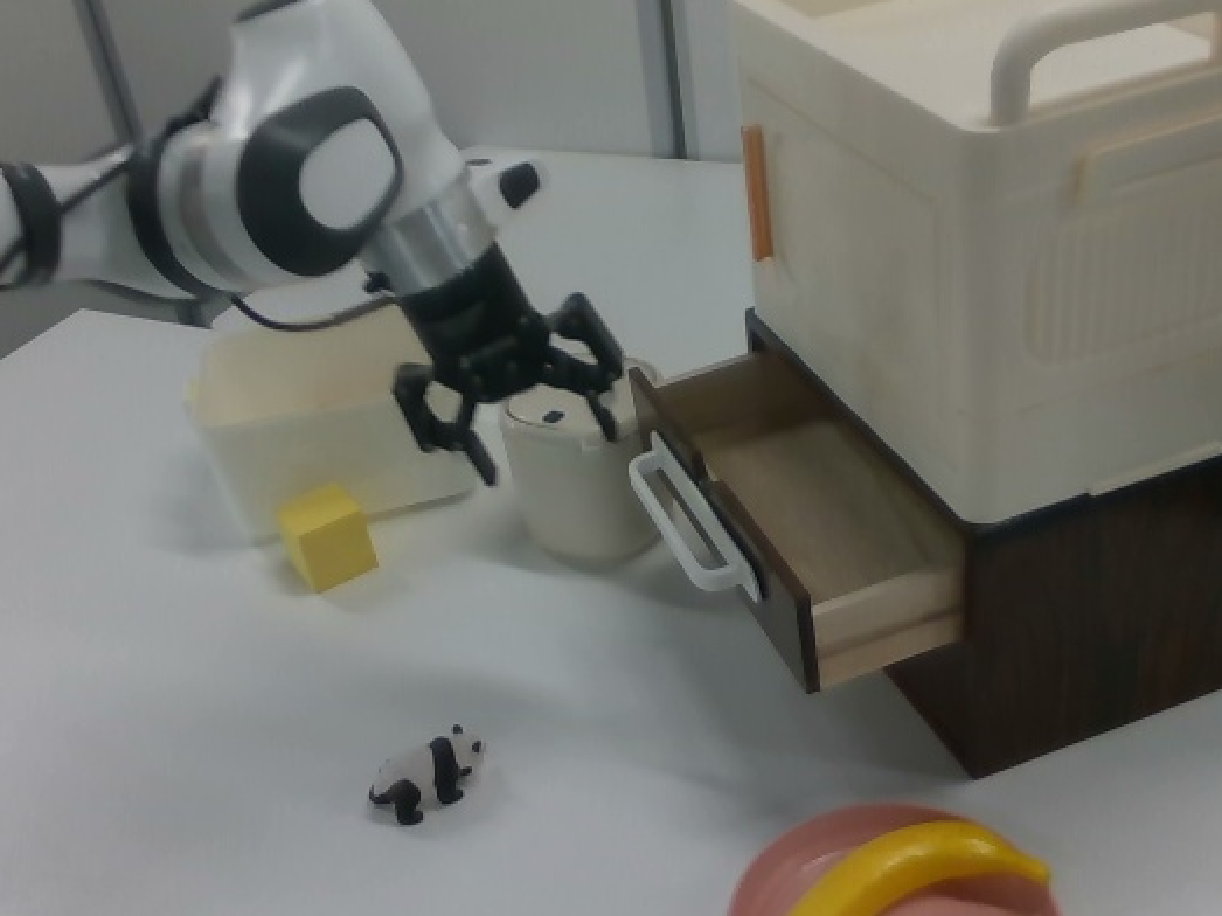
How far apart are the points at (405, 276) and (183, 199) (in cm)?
14.5
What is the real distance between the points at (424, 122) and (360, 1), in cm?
7.4
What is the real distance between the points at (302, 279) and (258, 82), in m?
0.10
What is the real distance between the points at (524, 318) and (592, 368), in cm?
6.6
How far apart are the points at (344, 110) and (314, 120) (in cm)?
2.1
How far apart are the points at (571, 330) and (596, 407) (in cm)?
5.9
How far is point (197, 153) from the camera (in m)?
0.74
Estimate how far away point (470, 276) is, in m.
0.87
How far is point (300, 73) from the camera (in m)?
0.76
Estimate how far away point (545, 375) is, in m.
0.92
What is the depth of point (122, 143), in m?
0.81
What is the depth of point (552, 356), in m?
0.95
